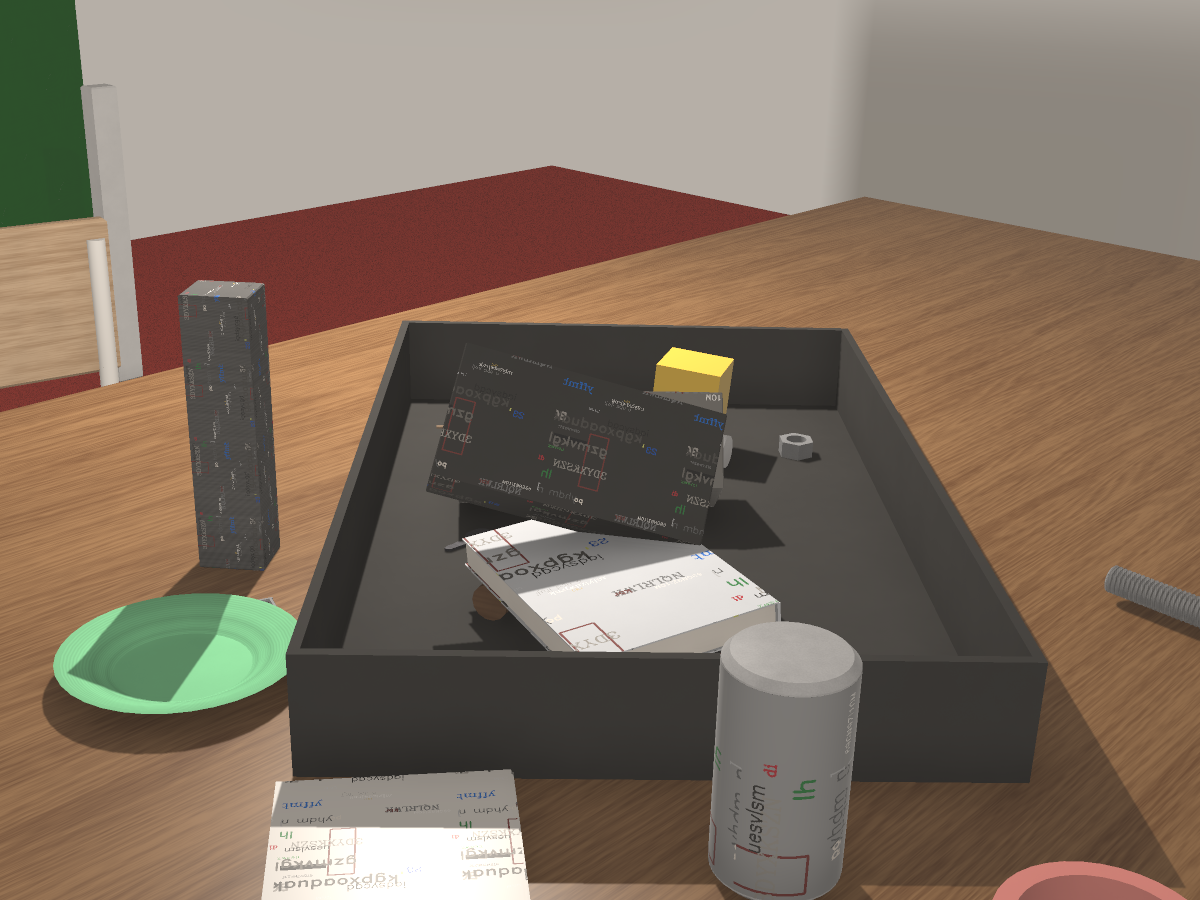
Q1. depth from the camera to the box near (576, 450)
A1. 94.9 centimetres.

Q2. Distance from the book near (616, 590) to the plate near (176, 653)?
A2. 27.3 centimetres.

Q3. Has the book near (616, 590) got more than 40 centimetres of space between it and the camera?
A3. Yes.

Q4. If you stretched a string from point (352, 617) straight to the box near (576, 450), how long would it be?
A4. 18.2 centimetres.

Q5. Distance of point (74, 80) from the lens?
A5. 546.7 centimetres.

